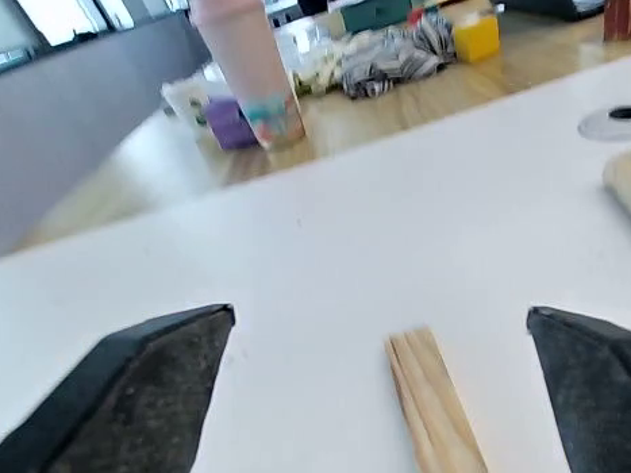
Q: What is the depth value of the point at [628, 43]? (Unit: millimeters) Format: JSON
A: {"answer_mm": 420}
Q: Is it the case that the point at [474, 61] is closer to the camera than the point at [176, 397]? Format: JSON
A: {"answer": false}
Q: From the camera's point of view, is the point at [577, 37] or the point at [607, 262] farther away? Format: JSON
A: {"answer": "point at [577, 37]"}
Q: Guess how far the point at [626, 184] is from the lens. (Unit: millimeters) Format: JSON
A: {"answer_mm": 212}
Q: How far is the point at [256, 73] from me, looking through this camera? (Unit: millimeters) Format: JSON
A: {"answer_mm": 509}
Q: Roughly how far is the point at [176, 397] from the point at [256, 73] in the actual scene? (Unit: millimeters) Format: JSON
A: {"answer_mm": 487}
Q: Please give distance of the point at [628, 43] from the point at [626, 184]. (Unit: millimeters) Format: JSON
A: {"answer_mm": 318}
